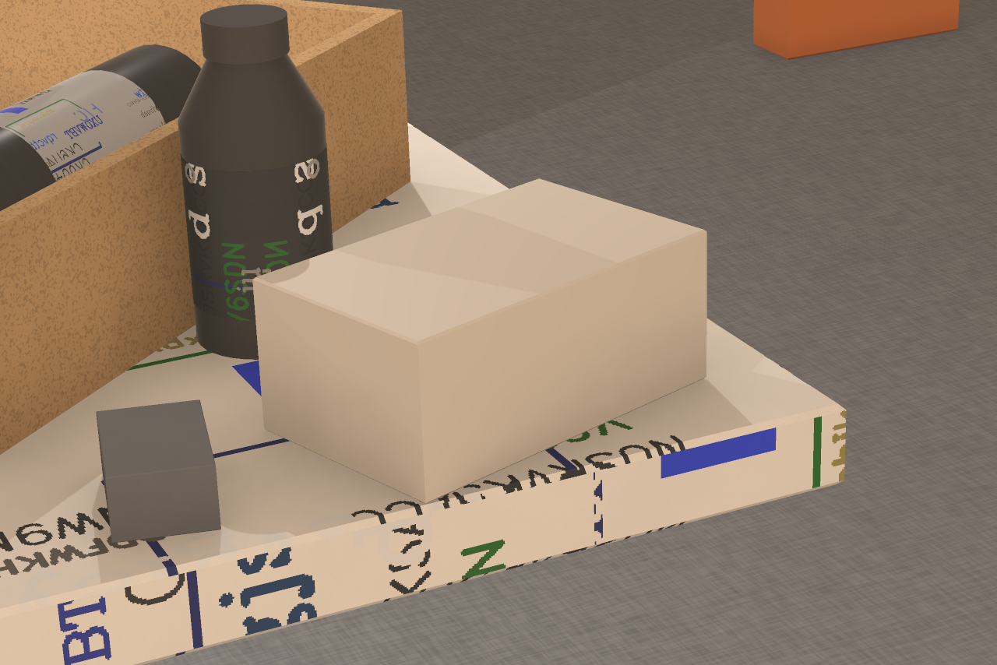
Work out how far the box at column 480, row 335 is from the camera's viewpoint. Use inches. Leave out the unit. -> 28.7
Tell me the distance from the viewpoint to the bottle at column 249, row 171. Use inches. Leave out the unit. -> 32.0
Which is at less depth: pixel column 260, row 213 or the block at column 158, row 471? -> block at column 158, row 471
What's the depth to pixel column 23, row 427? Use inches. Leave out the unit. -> 30.9
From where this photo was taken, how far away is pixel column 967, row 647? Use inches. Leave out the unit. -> 75.0
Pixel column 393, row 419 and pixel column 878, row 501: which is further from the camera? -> pixel column 878, row 501
